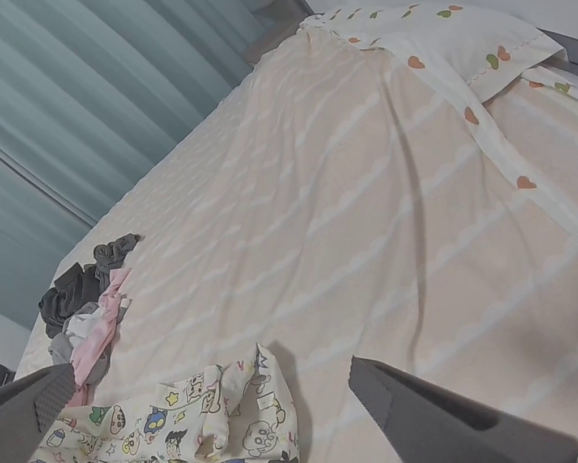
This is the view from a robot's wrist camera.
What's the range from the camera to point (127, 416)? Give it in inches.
Roughly 15.3 inches from the viewpoint.
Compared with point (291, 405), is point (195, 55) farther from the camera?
yep
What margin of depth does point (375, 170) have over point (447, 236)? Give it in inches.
The gap is 2.7 inches.
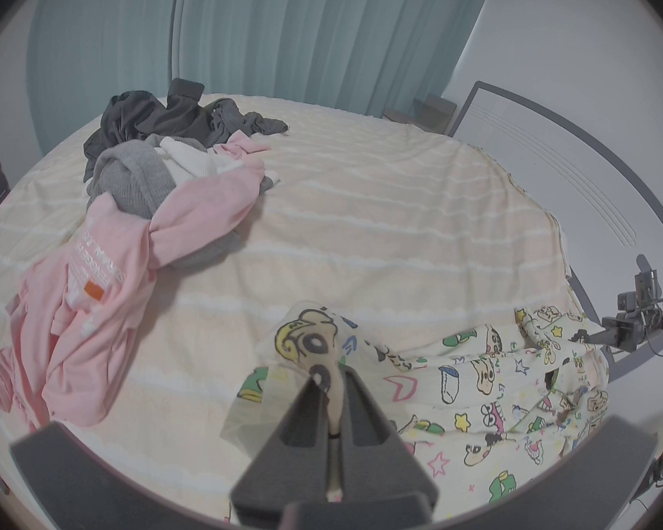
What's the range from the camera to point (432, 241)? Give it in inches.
Roughly 12.4 inches from the viewpoint.
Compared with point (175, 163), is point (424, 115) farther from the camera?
yep
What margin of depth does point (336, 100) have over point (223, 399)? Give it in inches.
The gap is 36.2 inches.
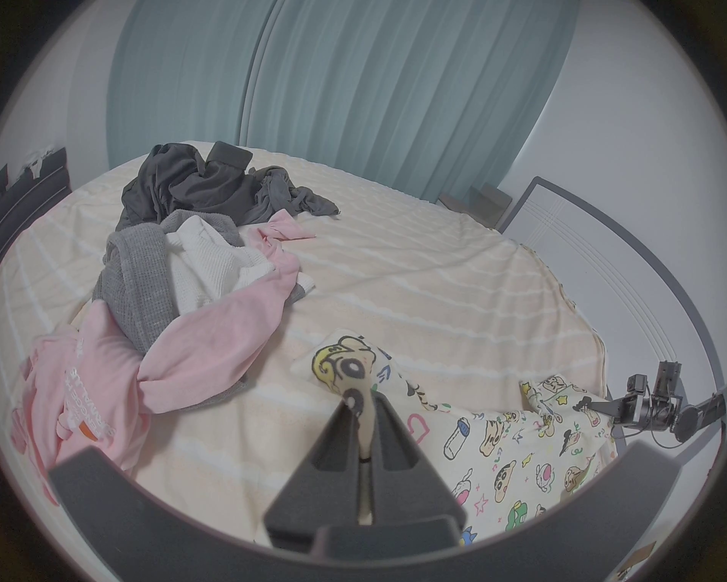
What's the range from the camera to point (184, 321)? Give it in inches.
Roughly 4.6 inches from the viewpoint.
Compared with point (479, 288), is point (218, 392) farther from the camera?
nope
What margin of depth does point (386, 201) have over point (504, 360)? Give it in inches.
The gap is 16.5 inches.
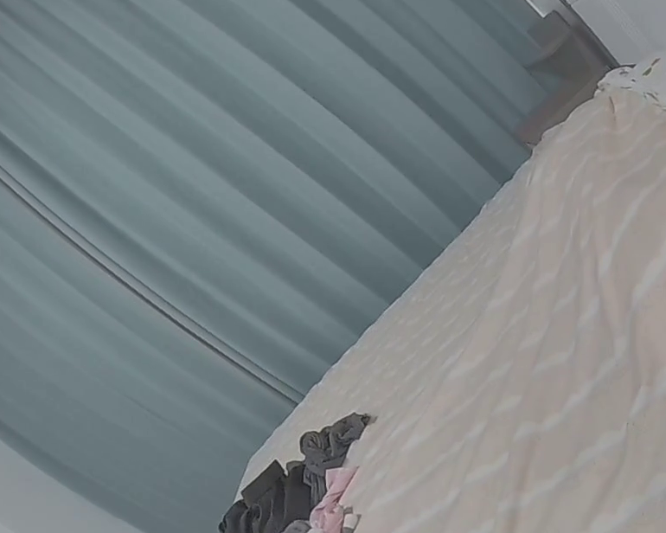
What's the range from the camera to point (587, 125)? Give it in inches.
Roughly 26.3 inches from the viewpoint.
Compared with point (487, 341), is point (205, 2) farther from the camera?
yep
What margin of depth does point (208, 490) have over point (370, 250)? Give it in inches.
The gap is 24.6 inches.
